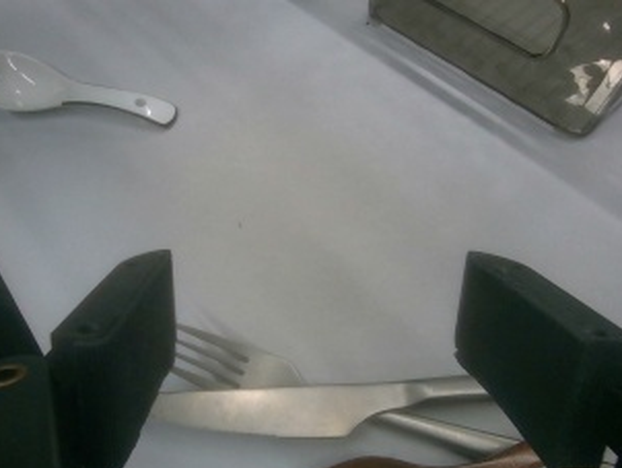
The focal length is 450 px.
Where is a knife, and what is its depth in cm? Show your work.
Position in the image: (299, 411)
Opposite edges: (318, 386), (320, 435)
Size in pixels = √((320 - 318)² + (435 - 386)²) = 49 px
Physical size ≈ 1.8 cm
Depth = focal length · physical size / size in pixels = 450 · 1.8 / 49 = 16.5 cm
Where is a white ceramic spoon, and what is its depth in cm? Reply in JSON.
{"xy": [13, 83], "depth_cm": 27.7}
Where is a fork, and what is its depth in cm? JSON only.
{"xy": [237, 365], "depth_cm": 19.1}
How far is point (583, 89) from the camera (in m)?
0.204
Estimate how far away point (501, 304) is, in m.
0.085
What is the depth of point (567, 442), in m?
0.071
